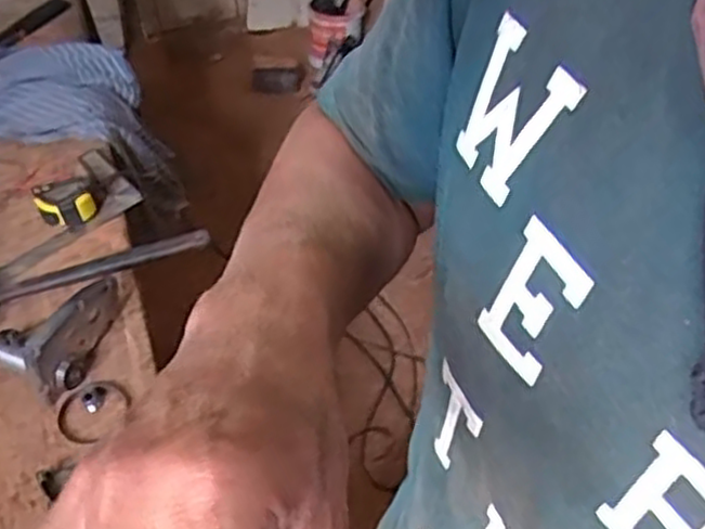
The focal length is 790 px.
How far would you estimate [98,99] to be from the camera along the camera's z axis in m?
1.198

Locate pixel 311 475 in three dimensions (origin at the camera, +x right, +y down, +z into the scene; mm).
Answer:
(-12, 64, 237)

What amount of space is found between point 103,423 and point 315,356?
0.628m

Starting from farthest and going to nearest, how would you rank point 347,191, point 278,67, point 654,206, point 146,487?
point 278,67 > point 347,191 > point 654,206 > point 146,487

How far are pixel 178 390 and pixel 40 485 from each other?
0.618m

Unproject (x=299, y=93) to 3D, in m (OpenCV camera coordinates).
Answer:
(-0.175, -0.562, 2.582)

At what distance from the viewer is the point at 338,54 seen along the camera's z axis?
2.400 metres

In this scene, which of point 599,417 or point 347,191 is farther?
point 347,191

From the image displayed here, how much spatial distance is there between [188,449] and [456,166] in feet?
0.546

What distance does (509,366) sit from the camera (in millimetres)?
309

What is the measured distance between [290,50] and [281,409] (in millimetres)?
2528

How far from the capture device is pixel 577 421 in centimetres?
28.5

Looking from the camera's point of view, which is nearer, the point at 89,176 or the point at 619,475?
the point at 619,475

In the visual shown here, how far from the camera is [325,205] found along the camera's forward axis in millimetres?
385

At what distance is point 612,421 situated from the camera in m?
0.272

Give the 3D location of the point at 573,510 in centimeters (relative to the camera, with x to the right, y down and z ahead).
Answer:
(8.4, 9.4, 30.3)

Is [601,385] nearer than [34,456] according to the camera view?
Yes

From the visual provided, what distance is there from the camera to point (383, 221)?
1.378 ft

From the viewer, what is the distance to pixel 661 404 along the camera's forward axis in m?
0.253

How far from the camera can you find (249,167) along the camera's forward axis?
233.2 centimetres

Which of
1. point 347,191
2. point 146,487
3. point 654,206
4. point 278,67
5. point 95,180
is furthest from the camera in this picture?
point 278,67

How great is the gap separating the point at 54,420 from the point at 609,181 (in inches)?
28.81

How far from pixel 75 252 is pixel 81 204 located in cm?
6.4
